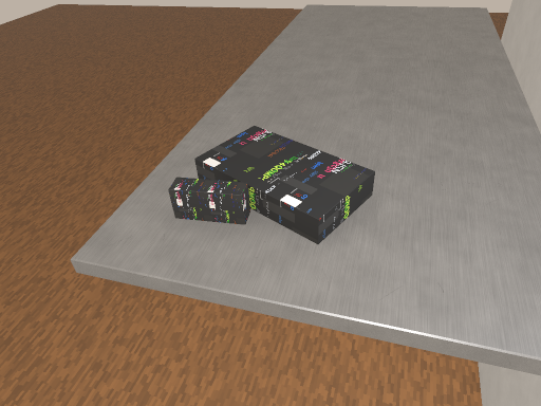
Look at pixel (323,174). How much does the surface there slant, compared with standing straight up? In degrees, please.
90°.

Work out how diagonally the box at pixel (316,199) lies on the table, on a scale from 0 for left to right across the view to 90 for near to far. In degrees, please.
41°.

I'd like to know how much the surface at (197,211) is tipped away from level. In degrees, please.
90°.

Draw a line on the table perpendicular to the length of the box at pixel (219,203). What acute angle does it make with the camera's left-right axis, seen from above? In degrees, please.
77°.

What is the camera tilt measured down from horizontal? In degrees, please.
38°.

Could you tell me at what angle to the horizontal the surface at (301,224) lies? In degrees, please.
90°.

